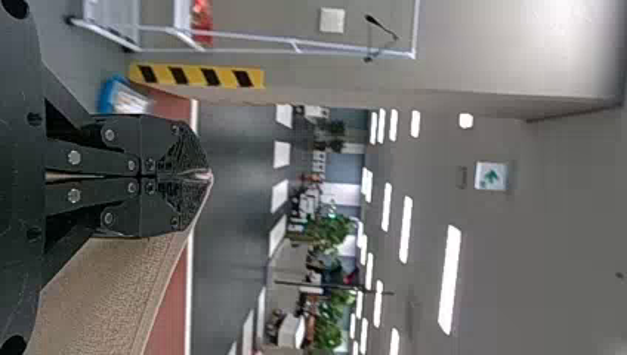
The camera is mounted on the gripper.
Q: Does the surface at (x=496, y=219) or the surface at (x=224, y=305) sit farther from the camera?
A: surface at (x=224, y=305)
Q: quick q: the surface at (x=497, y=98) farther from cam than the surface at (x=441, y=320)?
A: Nope.
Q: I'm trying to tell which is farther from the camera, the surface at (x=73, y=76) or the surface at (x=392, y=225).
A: surface at (x=392, y=225)
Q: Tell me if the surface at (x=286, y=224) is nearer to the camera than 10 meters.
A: Yep.
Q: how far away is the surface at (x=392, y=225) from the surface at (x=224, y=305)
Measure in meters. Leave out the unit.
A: 4.55
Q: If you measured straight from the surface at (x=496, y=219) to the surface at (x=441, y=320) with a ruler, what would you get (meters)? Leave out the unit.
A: 1.72
